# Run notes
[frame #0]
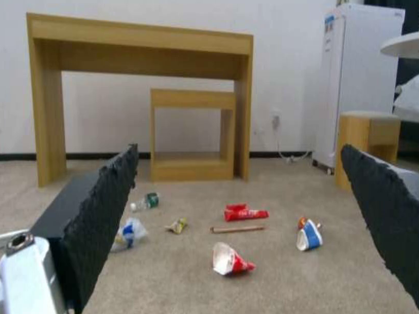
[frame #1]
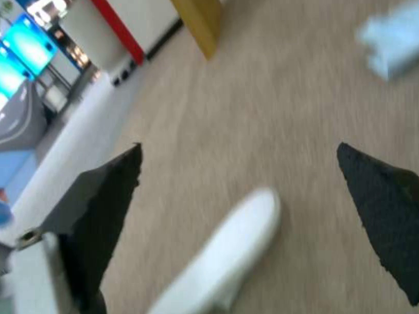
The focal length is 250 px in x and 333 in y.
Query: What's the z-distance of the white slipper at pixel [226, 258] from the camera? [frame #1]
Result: 0.30 meters.
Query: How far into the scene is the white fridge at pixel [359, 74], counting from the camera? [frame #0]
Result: 1.93 meters.
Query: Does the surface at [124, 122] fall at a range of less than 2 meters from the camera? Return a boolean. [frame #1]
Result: true
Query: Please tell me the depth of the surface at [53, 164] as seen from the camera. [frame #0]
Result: About 1.73 meters from the camera.
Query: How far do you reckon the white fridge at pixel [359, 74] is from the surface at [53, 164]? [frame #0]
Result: 2.36 meters or so.
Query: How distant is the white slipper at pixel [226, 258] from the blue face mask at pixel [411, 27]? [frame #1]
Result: I'd say 0.30 meters.
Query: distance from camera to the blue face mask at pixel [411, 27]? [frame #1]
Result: Approximately 0.28 meters.
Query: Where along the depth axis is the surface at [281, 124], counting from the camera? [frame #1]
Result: The surface at [281, 124] sits about 0.38 meters away.
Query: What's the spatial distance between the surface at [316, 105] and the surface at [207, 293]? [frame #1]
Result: Approximately 0.24 meters.
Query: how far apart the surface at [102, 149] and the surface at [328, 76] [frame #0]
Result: The distance is about 2.03 meters.
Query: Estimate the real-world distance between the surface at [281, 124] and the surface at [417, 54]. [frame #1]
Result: About 0.18 meters, straight-line.
